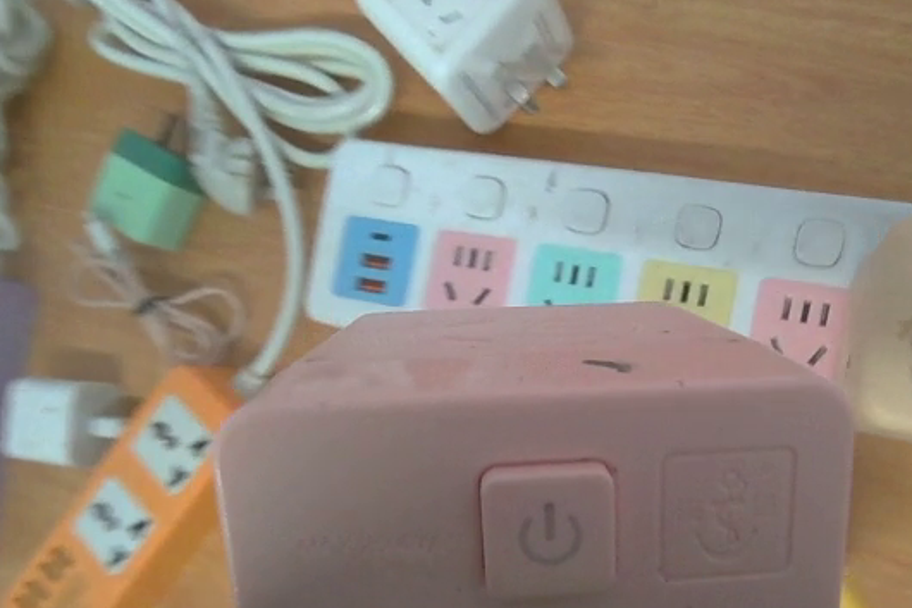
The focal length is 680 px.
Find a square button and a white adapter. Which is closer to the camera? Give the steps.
Square button: at (548, 514), depth ≈ 6.1 cm
White adapter: at (59, 422), depth ≈ 32.1 cm
Compare the depths: 6.1 < 32.1
Closer to the camera: square button
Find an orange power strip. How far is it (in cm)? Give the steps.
Pixel: (116, 552)
Edges: (89, 484), (188, 555)
Span in pixels = √((188 - 89)² + (555 - 484)²) = 122 px
Actual span ≈ 5.5 cm
Distance = focal length · actual span / span in pixels = 680 · 5.5 / 122 = 30.7 cm
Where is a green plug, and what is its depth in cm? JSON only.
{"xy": [147, 192], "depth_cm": 31.3}
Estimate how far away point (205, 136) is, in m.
0.305
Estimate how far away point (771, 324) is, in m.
0.235
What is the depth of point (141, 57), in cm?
33.1
